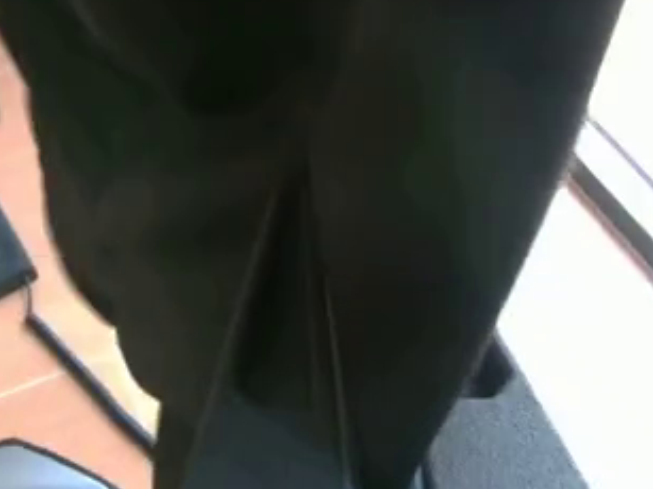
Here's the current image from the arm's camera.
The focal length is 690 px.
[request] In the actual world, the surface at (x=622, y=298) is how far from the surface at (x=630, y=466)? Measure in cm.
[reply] 31
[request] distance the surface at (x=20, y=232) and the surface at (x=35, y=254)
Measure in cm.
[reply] 7
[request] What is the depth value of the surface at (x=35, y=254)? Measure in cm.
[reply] 134
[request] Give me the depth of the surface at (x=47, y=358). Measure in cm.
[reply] 122
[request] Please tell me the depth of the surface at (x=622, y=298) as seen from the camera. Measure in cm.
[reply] 129
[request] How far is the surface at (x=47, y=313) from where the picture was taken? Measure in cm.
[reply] 127
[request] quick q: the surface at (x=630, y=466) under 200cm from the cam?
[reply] Yes
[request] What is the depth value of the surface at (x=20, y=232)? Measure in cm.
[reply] 137
